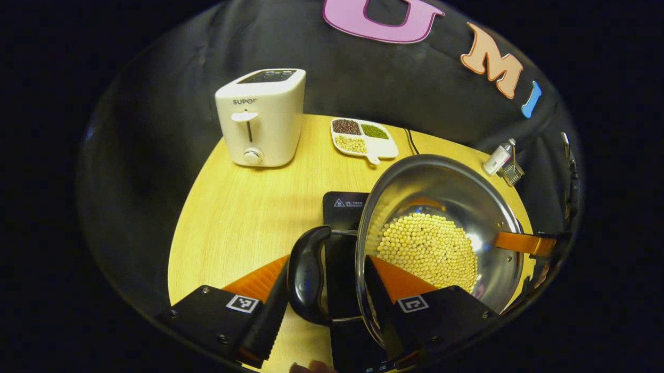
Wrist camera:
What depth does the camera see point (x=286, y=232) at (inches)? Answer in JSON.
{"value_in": 8.6}

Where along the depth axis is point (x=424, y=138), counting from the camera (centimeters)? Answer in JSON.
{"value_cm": 46.6}

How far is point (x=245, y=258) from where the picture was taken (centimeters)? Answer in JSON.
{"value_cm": 18.2}

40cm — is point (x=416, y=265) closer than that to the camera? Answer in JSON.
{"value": true}

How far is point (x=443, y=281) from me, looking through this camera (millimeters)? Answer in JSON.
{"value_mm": 144}

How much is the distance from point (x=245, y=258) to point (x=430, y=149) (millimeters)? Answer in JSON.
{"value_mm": 523}

